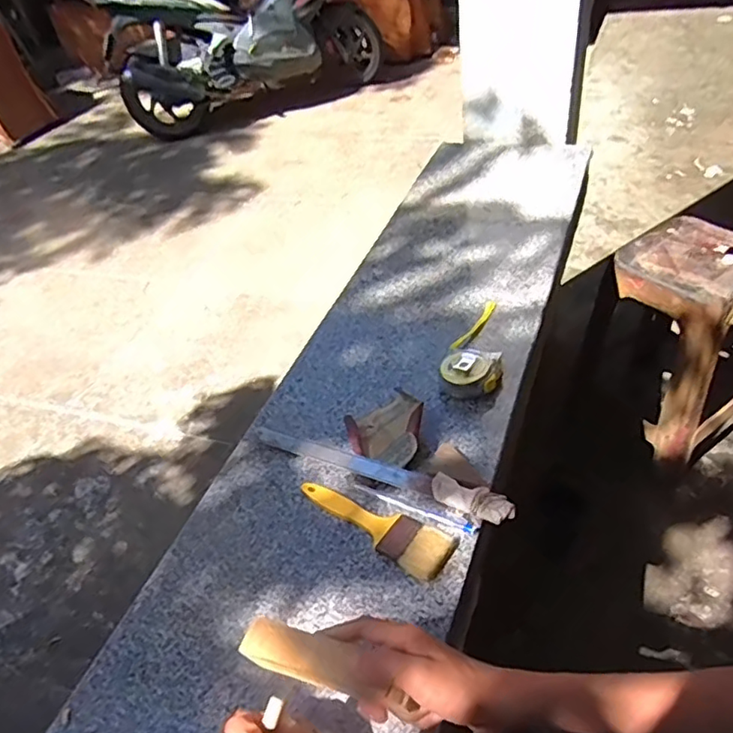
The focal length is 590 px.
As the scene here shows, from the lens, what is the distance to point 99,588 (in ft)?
5.09

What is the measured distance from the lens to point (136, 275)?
2.64m

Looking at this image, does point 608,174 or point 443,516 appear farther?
point 608,174

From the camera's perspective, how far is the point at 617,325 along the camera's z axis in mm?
1456

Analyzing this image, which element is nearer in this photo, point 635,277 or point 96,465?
point 635,277

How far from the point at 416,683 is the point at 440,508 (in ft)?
0.80

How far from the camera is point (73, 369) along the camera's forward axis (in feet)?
7.34

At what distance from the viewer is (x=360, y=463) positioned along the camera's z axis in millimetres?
638

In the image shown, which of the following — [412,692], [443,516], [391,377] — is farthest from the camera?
[391,377]

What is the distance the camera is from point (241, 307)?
2405 mm

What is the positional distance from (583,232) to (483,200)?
1.17 m

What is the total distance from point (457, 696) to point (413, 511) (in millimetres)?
250

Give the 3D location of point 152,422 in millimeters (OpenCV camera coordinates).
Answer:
(-689, 189, 1980)

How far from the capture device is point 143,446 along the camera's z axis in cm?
190.8

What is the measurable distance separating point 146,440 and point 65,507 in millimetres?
302

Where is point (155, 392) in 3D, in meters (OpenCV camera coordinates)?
(-0.711, 0.099, 2.086)

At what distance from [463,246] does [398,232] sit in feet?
0.37

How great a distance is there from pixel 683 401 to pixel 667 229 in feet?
1.22

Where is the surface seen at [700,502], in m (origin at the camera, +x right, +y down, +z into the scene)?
(0.731, 0.296, 1.211)

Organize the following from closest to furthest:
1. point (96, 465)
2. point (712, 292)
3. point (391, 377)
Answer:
point (391, 377), point (712, 292), point (96, 465)

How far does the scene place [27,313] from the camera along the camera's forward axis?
8.339 feet

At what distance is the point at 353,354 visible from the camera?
786 mm

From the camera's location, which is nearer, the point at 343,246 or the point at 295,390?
the point at 295,390
